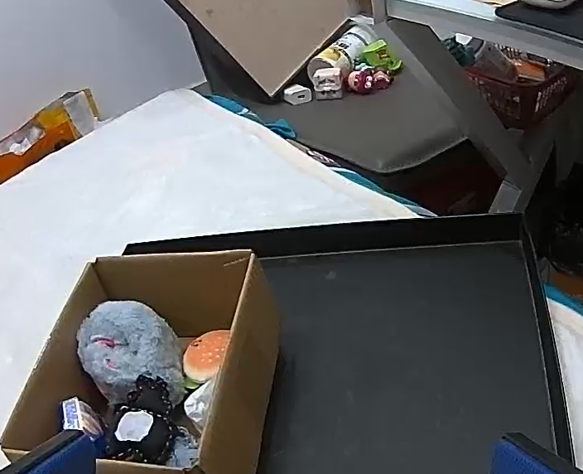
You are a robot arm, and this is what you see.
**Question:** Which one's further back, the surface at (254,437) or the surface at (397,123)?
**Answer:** the surface at (397,123)

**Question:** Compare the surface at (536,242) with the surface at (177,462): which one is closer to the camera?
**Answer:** the surface at (177,462)

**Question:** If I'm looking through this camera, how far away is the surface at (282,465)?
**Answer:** 0.439 m

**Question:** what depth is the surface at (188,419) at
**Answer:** 0.472 m

